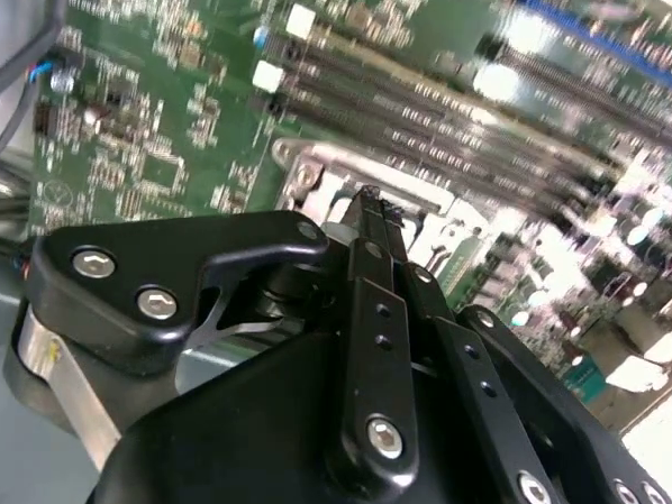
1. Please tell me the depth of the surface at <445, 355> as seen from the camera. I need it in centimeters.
8.9
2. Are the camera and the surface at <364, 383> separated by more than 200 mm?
no
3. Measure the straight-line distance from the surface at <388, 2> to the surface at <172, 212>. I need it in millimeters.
124
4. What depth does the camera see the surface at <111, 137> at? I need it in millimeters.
168
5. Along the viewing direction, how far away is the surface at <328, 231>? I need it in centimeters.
13.0
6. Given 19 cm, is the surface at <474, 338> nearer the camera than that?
yes
